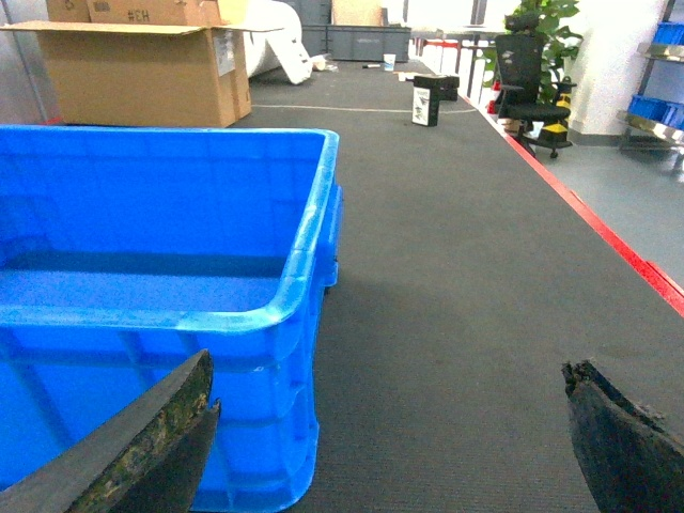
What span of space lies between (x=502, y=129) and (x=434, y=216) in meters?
0.636

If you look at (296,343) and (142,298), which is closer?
(296,343)

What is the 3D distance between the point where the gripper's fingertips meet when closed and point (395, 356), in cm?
31.7

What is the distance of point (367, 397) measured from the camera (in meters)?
0.364

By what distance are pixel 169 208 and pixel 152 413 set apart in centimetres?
46.7

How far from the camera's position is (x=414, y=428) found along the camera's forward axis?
338 millimetres

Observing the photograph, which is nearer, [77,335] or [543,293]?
[77,335]

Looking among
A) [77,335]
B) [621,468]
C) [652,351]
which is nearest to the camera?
[621,468]

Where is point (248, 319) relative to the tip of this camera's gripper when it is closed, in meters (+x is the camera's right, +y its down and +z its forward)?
(-0.054, 0.001, 0.086)

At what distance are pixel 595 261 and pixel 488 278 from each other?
0.167 metres

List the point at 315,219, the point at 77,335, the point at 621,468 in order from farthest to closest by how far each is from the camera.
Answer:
the point at 315,219 > the point at 77,335 > the point at 621,468

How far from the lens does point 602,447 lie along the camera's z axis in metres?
0.087

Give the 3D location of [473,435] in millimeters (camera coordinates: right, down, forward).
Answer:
(96, 134, 333)

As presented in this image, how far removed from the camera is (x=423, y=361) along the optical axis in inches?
15.90

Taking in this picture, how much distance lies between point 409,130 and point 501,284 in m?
0.758

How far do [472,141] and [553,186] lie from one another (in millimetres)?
307

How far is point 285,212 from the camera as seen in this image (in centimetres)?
49.1

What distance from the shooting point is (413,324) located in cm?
45.1

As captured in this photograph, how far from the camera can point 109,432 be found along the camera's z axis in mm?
72

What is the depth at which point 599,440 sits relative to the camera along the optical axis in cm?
8.8

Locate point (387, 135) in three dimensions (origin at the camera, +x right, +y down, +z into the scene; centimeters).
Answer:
(9.6, -34.0, 112.8)

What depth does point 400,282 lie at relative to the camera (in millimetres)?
523

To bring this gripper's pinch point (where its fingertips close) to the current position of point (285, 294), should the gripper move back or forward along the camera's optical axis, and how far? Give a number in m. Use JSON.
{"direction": "forward", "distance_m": 0.104}

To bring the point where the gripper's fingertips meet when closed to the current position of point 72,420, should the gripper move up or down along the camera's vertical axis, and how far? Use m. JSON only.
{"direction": "down", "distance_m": 0.059}

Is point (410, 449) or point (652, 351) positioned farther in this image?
point (652, 351)

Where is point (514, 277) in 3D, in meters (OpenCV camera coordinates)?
(0.207, 0.017, 0.540)

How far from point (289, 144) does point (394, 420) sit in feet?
0.949
